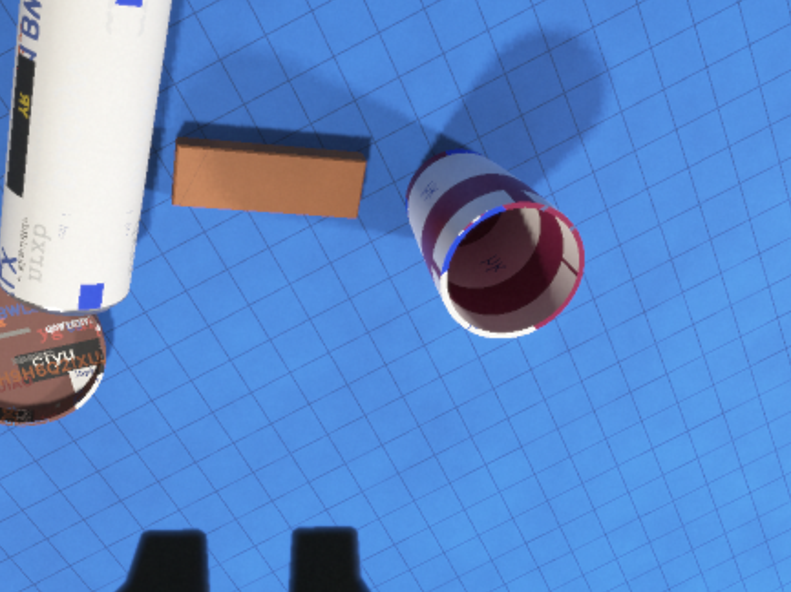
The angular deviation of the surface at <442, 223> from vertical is 3°.
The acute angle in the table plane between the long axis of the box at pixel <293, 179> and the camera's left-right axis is 10°.
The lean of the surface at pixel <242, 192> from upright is 90°.
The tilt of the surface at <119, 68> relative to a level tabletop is 23°.
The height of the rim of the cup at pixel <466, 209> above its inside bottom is 7.9 cm.
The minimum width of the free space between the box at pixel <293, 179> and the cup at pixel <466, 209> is 2.2 cm.
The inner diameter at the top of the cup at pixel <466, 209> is 5.3 cm.
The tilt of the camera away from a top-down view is 30°.
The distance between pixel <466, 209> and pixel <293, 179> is 8.2 cm.
